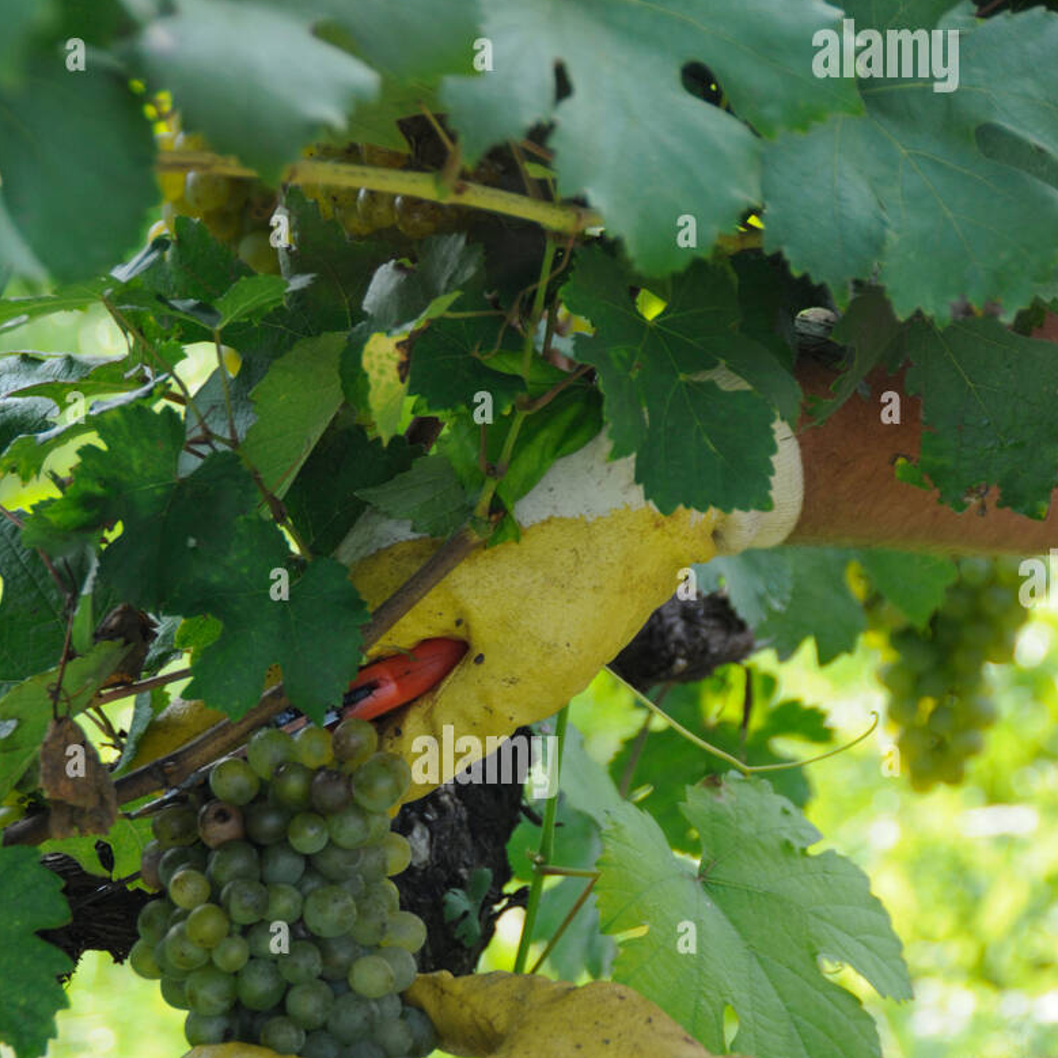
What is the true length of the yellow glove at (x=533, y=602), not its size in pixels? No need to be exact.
244 millimetres
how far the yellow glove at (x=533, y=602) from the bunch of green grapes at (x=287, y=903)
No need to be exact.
141 millimetres
